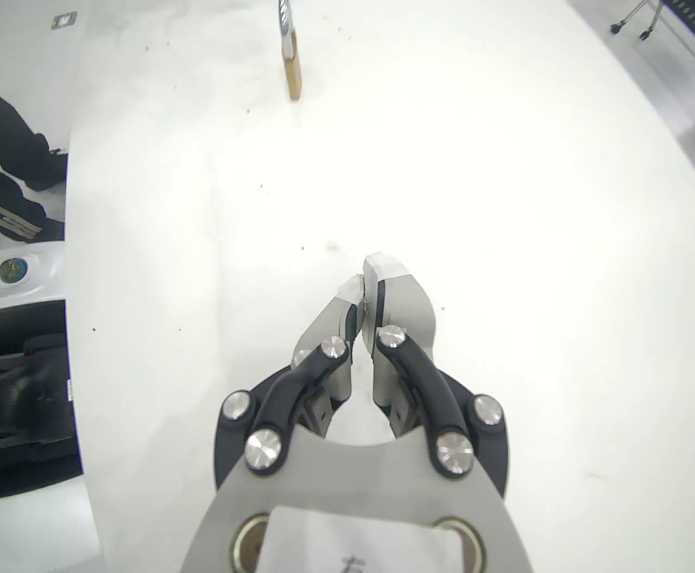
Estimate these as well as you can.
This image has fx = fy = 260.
Relative to the camera, the point at (x=555, y=407) sits at a depth of 40.1 centimeters.
The estimated depth of the point at (x=183, y=430) from the camera is 34.9 centimeters.
The distance of the point at (x=147, y=471) from the point at (x=291, y=230) is about 41.5 centimeters.
The point at (x=555, y=407) lies at a distance from the point at (x=233, y=347) of about 52.1 centimeters.
The point at (x=291, y=230) sits 45.2 centimeters from the camera.
